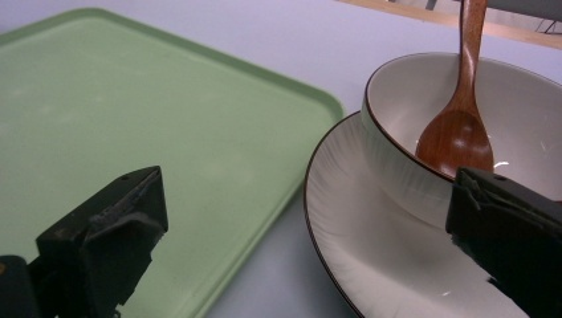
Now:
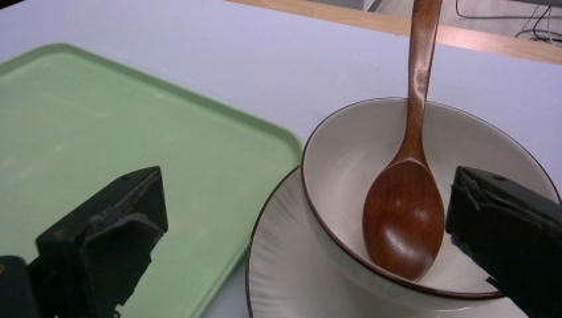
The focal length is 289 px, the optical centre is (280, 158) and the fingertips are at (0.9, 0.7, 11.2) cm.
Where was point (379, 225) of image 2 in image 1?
[430, 168]
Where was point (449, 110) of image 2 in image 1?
[504, 66]
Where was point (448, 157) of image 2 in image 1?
[501, 110]
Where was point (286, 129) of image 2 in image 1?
[327, 92]
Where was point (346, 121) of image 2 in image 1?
[397, 73]
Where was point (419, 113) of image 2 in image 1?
[472, 66]
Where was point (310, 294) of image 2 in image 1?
[360, 234]
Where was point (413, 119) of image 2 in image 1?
[466, 71]
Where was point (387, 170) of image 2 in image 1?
[439, 117]
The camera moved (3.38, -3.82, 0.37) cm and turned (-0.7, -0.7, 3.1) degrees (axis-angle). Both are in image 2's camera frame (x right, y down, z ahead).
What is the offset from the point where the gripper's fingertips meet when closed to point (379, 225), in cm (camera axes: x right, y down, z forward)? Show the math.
Same point in image 1: (430, 168)
Lens distortion: small
Corrected for the turn = (430, 168) rotated by (0.7, 0.7, -3.1) degrees = (435, 156)
Shift in y = 156 - 225 = -69 px
Pixels from centre = 156 - 158 = -2 px
Depth = (focal length * move down - pixels from centre * move ahead) / shift = (289 * (-3.82) - (-2) * 0.37) / (-69) = (-1103.98 - (-0.74)) / (-69) = -1103.24 / (-69) = 16.0 cm
Right of the camera = (x - centre x) * depth / focal length = (379 - 280) * 16.0 / 289 = 5.5 cm
Down from the camera = (y - centre y) * depth / focal length = (225 - 158) * 16.0 / 289 = 3.7 cm
From the fingertips = (right, down, depth) - fingertips = (5.5, 3.7, 16.0) - (0.9, 0.7, 11.2) = (4.6, 3.0, 4.8) cm
Is that point where the fingertips would close? no
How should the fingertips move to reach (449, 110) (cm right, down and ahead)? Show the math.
Same point in image 1: (504, 66)
Lens distortion: small
Corrected for the turn = (504, 66) rotated by (0.7, 0.7, -3.1) degrees = (505, 49)
Shift in y = 49 - 110 = -61 px
Pixels from centre = 49 - 158 = -109 px
Depth = (focal length * move down - pixels from centre * move ahead) / shift = (289 * (-3.82) - (-109) * 0.37) / (-61) = (-1103.98 - (-40.33)) / (-61) = -1063.65 / (-61) = 17.4 cm
Right of the camera = (x - centre x) * depth / focal length = (449 - 280) * 17.4 / 289 = 10.2 cm
Down from the camera = (y - centre y) * depth / focal length = (110 - 158) * 17.4 / 289 = -2.9 cm
From the fingertips = (right, down, depth) - fingertips = (10.2, -2.9, 17.4) - (0.9, 0.7, 11.2) = (9.3, -3.6, 6.2) cm
Is that point where the fingertips would close? no
